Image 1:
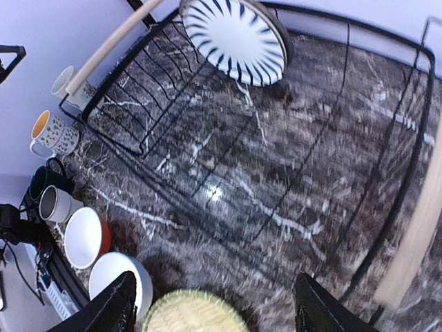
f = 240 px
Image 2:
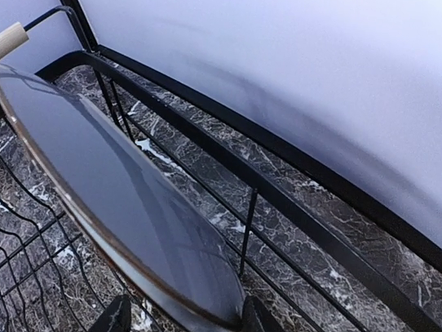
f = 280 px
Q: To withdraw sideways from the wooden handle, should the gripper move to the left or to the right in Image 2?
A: Right.
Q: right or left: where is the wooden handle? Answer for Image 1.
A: Left.
